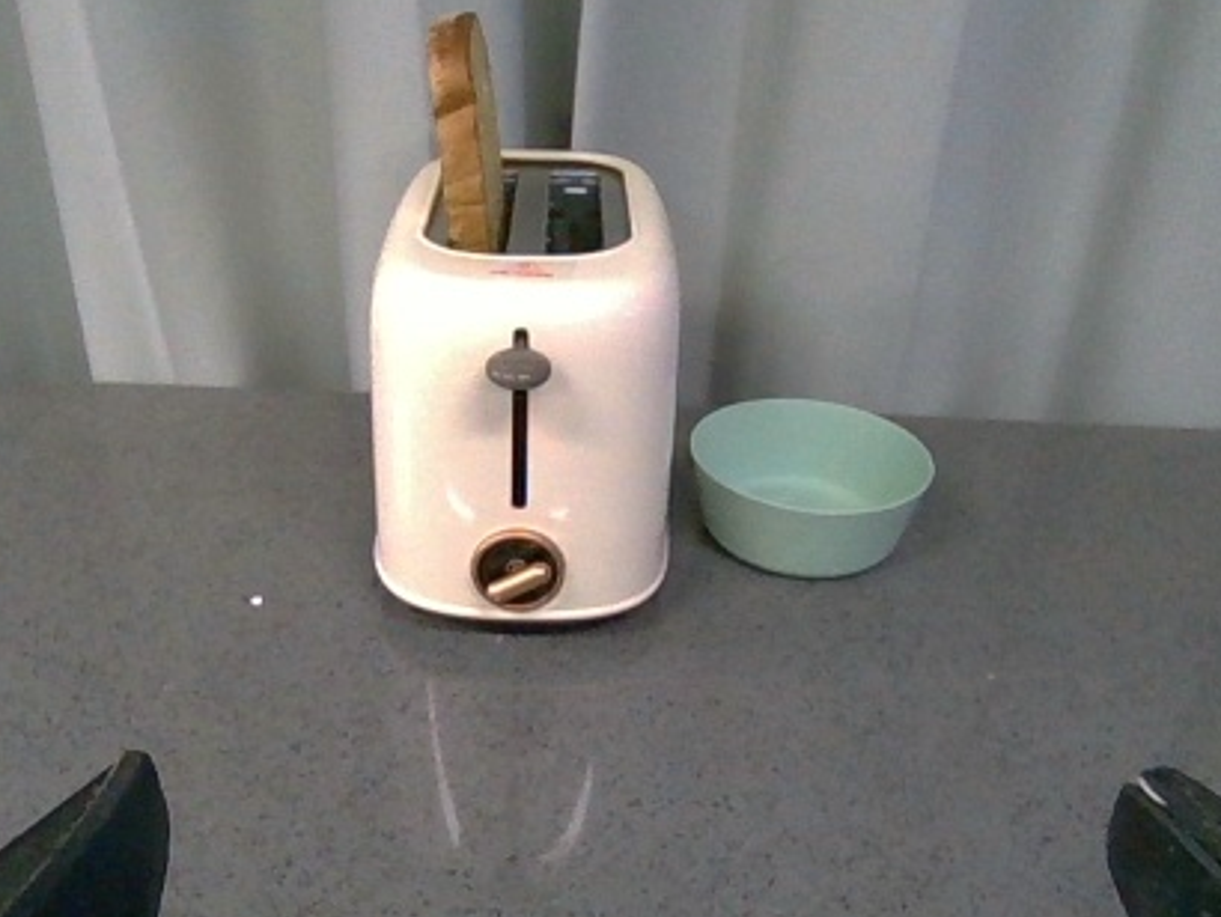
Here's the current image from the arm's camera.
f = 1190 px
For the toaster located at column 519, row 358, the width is 123 mm.
